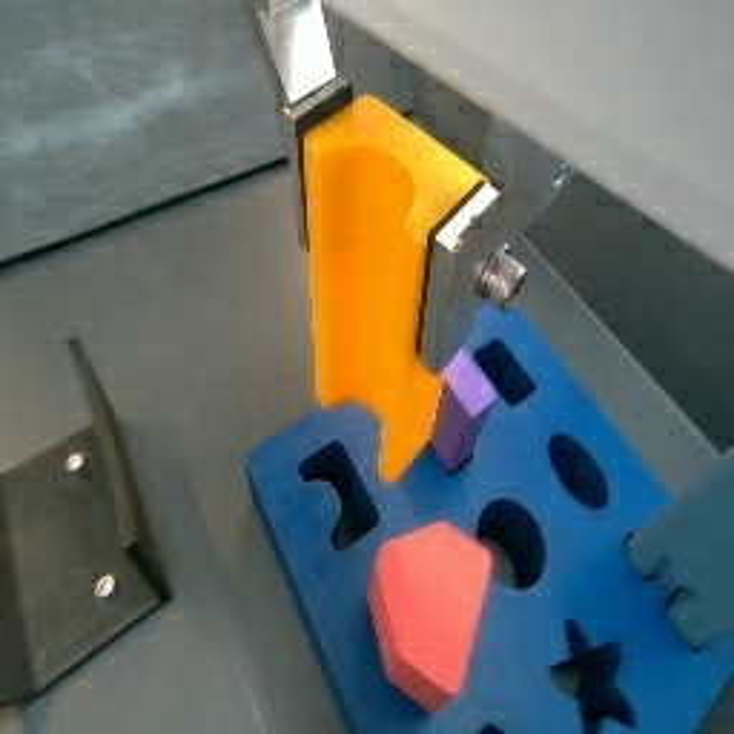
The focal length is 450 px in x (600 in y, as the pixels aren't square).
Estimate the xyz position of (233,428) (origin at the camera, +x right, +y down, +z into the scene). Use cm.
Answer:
(-9.7, 3.6, 34.7)

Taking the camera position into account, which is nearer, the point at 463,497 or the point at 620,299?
the point at 463,497

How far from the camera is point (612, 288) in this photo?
418 millimetres

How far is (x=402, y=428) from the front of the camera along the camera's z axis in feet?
0.57

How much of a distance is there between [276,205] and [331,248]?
1.119 feet

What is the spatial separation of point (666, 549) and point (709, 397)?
0.18 metres

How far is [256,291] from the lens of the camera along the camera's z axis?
414 millimetres

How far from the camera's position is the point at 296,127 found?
0.14 metres

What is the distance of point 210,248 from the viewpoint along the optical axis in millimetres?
434

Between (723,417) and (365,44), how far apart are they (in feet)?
1.54

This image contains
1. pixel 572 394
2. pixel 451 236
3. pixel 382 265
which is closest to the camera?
pixel 451 236

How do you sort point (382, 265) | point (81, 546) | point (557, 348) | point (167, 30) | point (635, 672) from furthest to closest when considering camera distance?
point (167, 30), point (557, 348), point (81, 546), point (635, 672), point (382, 265)

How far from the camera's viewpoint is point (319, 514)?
26.9 centimetres

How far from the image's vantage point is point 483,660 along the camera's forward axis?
9.40 inches

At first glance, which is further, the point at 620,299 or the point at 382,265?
the point at 620,299

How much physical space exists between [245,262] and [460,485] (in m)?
0.26

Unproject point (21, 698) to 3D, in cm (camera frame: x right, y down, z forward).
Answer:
(-18.8, 13.9, 24.8)

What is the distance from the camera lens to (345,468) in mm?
302

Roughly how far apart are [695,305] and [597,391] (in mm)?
91

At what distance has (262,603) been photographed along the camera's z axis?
29.1 centimetres

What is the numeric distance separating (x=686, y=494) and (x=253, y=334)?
1.037 ft

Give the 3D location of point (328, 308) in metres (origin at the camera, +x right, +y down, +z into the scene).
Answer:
(-0.011, -0.016, 0.167)

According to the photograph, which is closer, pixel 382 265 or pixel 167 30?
pixel 382 265
